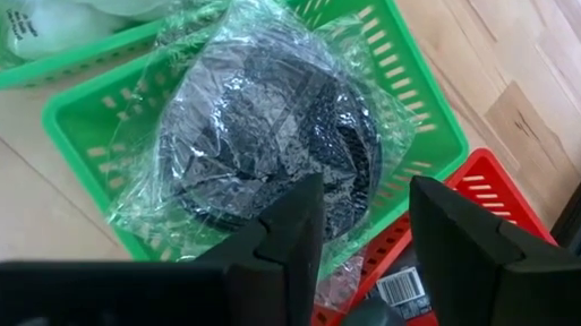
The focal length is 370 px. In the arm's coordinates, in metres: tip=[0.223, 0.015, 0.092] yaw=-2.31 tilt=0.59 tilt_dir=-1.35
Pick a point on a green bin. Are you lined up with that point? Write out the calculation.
Green bin: pixel (86, 111)
Spot straight below the gripper: (281, 176)
Error right in the image: about -0.086 m
Error up in the image: about 0.026 m
Image right, in the arm's axes = (cos(yaw), sin(yaw)) = (cos(-2.31), sin(-2.31)) = (-0.674, -0.739)
Image up, in the arm's axes = (-sin(yaw), cos(yaw)) = (0.739, -0.674)
Move = error right * image right + error up * image up = -0.086 * (-0.674, -0.739) + 0.026 * (0.739, -0.674) = (0.077, 0.046) m
Target = tip + move = (0.223, 0.015) + (0.077, 0.046) = (0.300, 0.061) m
Length of the move = sqrt(0.077^2 + 0.046^2) = 0.090 m
Lined up (within 0.02 m)? 0.090 >= 0.02, so no
